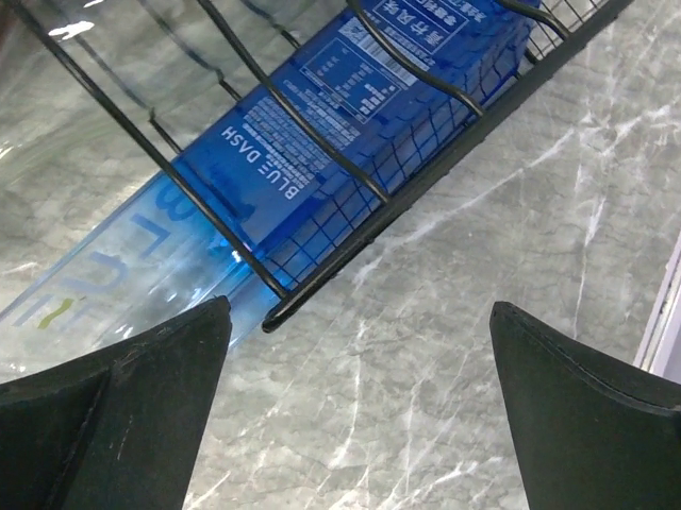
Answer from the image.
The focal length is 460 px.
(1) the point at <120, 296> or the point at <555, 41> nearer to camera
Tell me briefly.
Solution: Going with the point at <120, 296>.
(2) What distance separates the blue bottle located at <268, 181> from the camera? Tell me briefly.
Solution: That's 181 millimeters.
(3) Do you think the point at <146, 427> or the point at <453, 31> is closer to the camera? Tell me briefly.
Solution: The point at <146, 427>, by the look of it.
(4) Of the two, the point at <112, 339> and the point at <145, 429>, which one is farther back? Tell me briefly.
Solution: The point at <112, 339>, it's more distant.
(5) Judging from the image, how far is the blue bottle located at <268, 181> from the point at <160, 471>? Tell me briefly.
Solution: Best guess: 108 millimeters.
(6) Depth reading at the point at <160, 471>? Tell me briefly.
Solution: Around 107 millimeters.
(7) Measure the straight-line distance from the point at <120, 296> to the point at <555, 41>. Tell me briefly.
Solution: My estimate is 261 millimeters.
